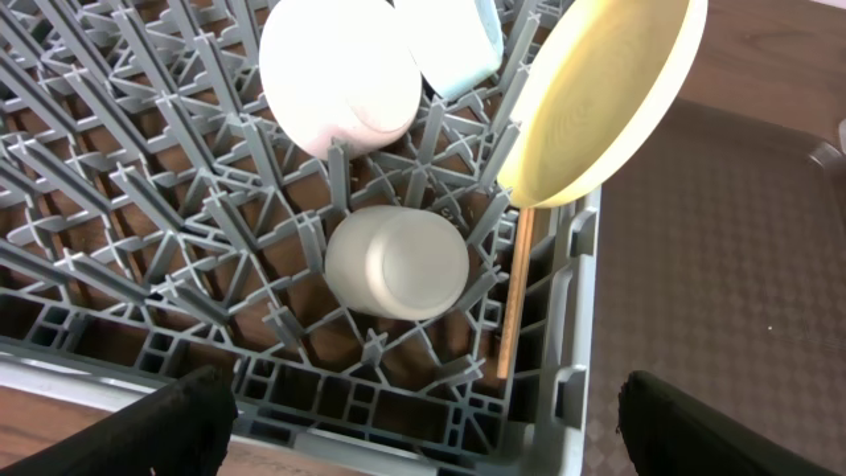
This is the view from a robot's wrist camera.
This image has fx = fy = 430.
Could you tell me how far to the left or right the cup is from the fingers?
Left: 1.4 cm.

Estimate the camera's range to the cup.
~21.6 cm.

